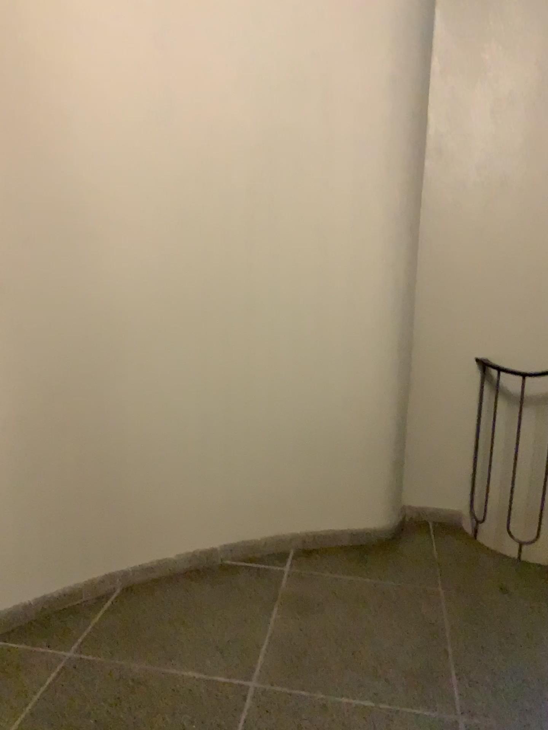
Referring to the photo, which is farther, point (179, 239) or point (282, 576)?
point (282, 576)

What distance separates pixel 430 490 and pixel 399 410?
1.78 ft

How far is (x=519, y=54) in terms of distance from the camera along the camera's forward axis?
2762 millimetres

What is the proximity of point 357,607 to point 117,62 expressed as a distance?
2.30 meters

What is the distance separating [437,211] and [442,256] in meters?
0.22

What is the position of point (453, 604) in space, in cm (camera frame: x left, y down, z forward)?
(-75, 103, 251)

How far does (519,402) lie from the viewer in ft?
10.1

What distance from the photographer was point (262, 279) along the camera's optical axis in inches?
104

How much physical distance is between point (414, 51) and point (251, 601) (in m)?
2.44

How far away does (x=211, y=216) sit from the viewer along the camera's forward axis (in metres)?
2.49

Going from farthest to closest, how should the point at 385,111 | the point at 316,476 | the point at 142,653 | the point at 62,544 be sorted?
the point at 316,476
the point at 385,111
the point at 62,544
the point at 142,653

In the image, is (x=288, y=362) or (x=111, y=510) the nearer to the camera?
(x=111, y=510)

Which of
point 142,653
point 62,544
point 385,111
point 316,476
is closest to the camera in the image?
point 142,653

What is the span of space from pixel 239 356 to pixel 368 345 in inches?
24.2

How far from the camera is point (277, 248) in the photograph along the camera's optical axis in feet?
8.61

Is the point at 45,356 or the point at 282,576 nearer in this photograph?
the point at 45,356

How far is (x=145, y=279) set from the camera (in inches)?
95.1

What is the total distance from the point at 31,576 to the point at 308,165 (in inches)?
79.2

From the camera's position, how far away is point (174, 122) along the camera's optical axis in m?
2.35

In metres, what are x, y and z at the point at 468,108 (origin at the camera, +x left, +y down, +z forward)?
(-0.92, -1.18, 2.86)

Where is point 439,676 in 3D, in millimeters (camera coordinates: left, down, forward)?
(-578, 1106, 2094)

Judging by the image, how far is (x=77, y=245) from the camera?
224cm

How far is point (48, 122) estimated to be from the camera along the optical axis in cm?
210
